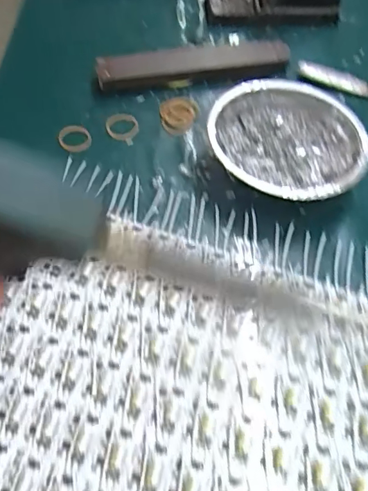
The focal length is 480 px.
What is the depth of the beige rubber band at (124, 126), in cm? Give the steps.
Edge pixels: (105, 127), (138, 127)
Actual span ≈ 3.2 cm
Span in the image = 138 - 105 = 33 px
Distance = focal length * actual span / span in the image = 480 * 3.2 / 33 = 46.5 cm
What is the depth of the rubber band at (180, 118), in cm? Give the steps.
Edge pixels: (159, 112), (197, 112)
Actual span ≈ 3.8 cm
Span in the image = 197 - 159 = 38 px
Distance = focal length * actual span / span in the image = 480 * 3.8 / 38 = 48.0 cm
